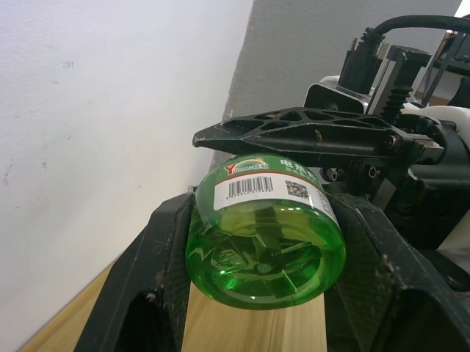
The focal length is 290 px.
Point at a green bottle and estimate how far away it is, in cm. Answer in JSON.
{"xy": [265, 249], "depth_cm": 7.5}
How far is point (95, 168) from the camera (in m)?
0.286
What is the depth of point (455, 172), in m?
0.101
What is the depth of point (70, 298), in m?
0.310
